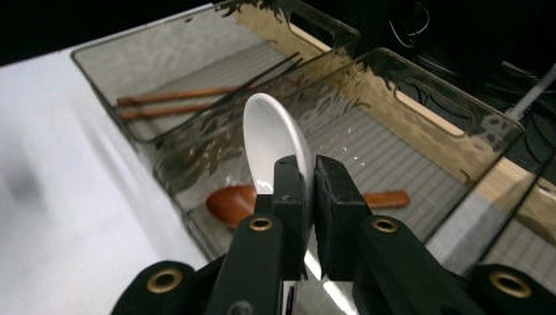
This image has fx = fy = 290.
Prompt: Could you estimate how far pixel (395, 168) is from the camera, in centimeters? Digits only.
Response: 29.6

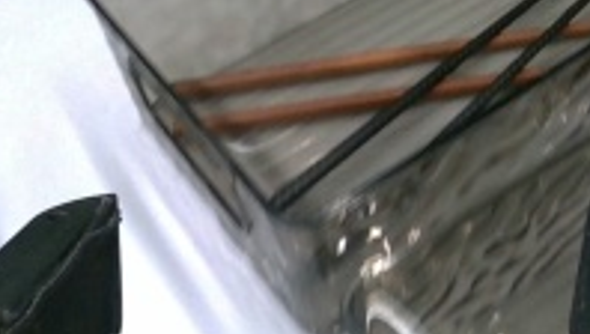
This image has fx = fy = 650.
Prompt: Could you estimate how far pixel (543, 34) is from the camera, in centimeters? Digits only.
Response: 30.7

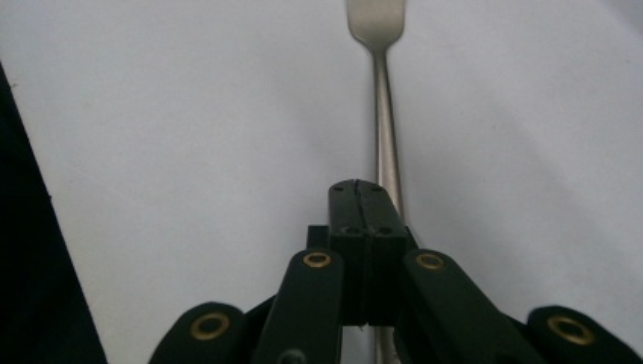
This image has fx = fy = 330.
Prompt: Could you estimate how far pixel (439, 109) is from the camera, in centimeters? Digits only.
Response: 12.3

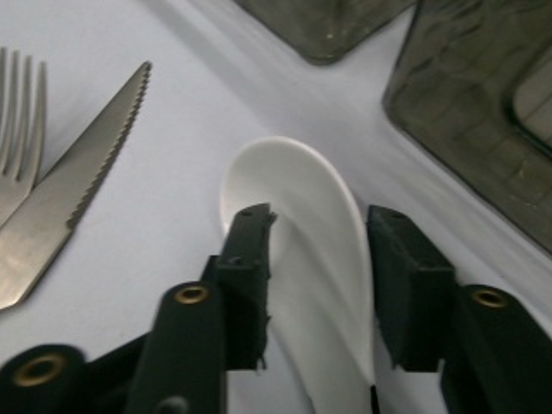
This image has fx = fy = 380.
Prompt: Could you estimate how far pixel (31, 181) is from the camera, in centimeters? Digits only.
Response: 12.5

